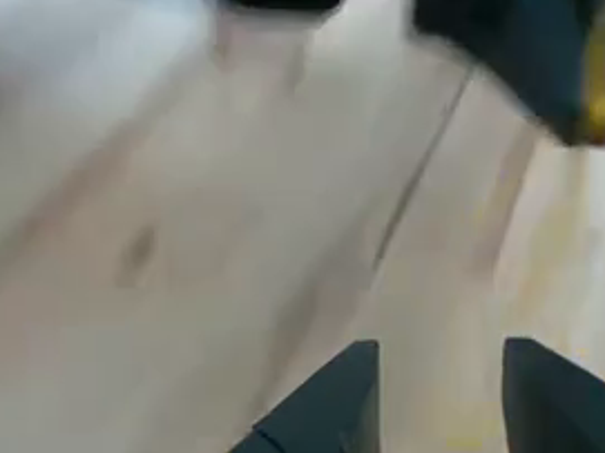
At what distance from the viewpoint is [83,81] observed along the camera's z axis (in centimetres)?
35.2

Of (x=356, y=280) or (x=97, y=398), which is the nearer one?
(x=97, y=398)

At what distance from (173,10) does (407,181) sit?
17.5 centimetres

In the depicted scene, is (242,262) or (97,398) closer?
(97,398)

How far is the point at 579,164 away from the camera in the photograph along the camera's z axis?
33.2 cm

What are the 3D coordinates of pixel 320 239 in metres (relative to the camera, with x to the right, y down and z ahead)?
(0.008, 0.005, 0.286)

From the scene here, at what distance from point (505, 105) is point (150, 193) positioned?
0.596ft

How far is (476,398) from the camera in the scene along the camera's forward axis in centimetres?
23.8

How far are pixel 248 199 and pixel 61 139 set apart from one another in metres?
0.087

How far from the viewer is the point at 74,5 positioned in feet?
1.309

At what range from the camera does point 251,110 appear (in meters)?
0.344

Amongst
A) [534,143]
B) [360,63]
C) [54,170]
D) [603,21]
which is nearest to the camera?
[603,21]

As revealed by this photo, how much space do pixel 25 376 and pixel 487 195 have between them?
19.3 cm

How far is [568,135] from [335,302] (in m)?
0.141

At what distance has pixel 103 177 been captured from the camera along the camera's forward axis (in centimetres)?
30.5

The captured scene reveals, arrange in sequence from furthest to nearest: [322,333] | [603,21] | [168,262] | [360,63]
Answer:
[360,63] > [168,262] > [322,333] > [603,21]

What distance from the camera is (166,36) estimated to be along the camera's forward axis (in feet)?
1.261

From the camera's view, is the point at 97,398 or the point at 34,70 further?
the point at 34,70

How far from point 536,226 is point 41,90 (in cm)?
23.0

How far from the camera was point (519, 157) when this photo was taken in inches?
13.07

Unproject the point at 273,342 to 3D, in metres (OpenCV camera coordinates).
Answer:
(-0.009, 0.040, 0.251)

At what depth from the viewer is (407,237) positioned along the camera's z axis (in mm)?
290

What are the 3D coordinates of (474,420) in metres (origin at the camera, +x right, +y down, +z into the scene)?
(0.057, 0.064, 0.232)
